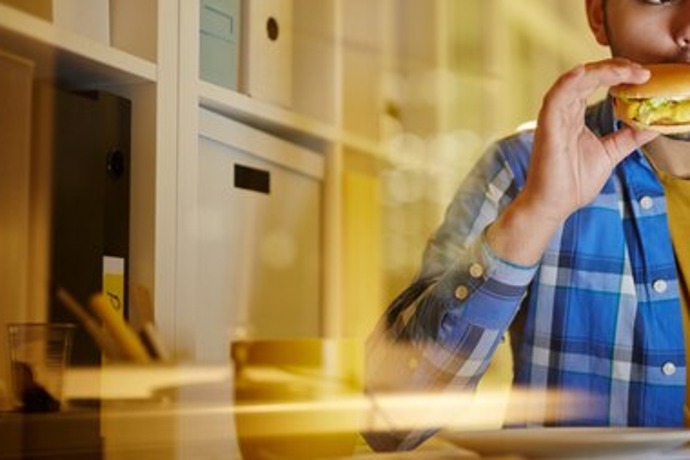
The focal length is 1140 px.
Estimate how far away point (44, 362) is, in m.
0.971
